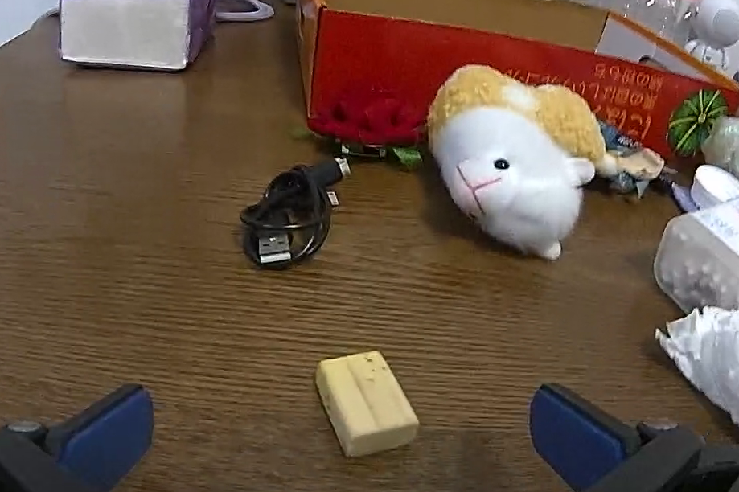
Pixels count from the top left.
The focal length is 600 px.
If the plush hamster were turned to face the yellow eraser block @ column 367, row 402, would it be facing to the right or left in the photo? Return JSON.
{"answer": "left"}
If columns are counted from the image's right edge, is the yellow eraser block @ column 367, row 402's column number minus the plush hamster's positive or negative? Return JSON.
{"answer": "positive"}
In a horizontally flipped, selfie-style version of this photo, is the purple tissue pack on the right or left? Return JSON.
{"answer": "right"}
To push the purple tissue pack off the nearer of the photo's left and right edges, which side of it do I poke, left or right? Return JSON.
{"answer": "right"}
